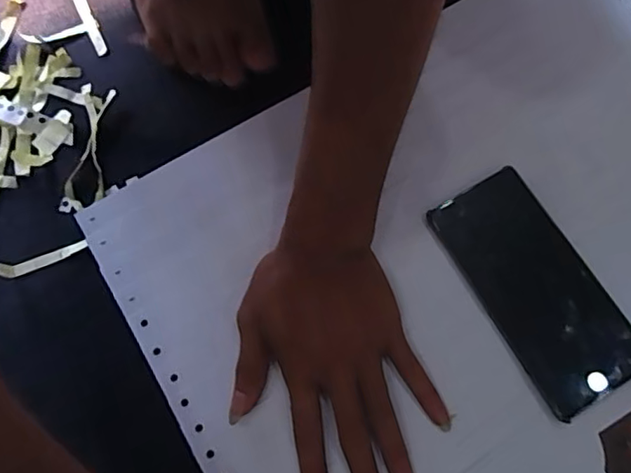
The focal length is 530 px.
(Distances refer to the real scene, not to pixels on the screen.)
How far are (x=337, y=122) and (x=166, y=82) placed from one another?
0.219 meters

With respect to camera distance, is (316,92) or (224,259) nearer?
(316,92)

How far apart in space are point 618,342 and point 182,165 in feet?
1.129

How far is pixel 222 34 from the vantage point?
437 millimetres

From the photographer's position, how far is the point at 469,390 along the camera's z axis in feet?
1.191

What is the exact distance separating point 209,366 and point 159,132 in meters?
0.197

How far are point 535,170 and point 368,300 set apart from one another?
166 millimetres

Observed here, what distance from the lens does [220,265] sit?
1.341ft

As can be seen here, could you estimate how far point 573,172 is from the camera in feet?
1.271

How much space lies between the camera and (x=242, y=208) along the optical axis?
1.367 feet

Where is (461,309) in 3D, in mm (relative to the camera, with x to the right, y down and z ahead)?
(105, 52, 378)

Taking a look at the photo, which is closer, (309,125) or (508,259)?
(309,125)

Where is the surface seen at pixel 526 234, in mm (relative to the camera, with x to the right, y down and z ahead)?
(156, -2, 380)

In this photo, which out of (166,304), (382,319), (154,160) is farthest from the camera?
(154,160)

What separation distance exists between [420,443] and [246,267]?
17.2 centimetres

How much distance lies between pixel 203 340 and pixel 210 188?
4.50 inches

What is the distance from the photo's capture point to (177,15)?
0.439 meters

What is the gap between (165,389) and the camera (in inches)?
15.30

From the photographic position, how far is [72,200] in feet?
1.426

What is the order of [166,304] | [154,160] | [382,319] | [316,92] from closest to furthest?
[316,92], [382,319], [166,304], [154,160]

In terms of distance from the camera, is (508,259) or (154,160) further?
(154,160)

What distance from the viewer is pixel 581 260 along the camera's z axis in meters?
0.364

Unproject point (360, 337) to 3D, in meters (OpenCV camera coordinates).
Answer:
(0.031, 0.065, 0.353)
